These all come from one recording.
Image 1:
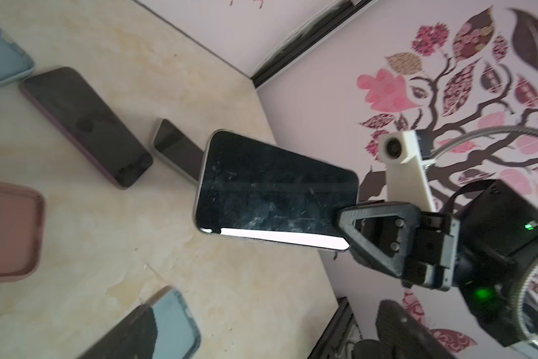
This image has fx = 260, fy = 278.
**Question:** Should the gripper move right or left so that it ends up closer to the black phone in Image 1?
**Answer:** left

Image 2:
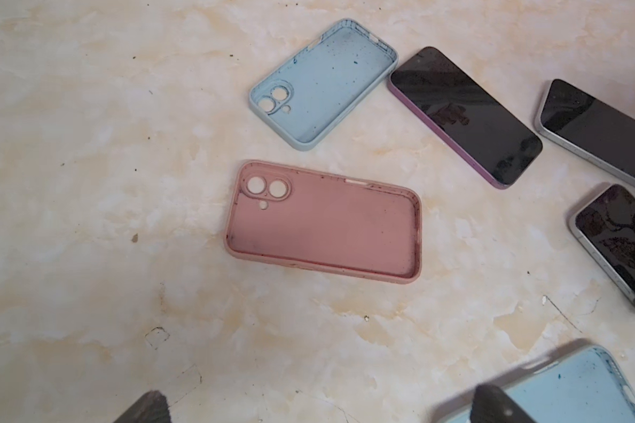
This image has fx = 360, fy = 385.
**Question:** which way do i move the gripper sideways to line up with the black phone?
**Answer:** right

